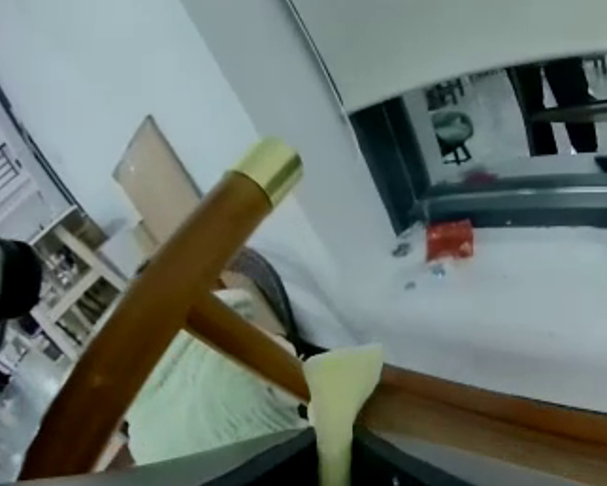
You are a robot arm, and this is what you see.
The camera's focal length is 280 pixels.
The estimated depth of the surface at (x=104, y=202) from the camera is 153.6 cm.
Relative to the camera, the surface at (x=138, y=424) sits at a depth of 46.0 cm.
The camera sees the surface at (x=185, y=398) at a depth of 44.3 cm.
The range from the camera to the surface at (x=121, y=200) is 128.0 cm.
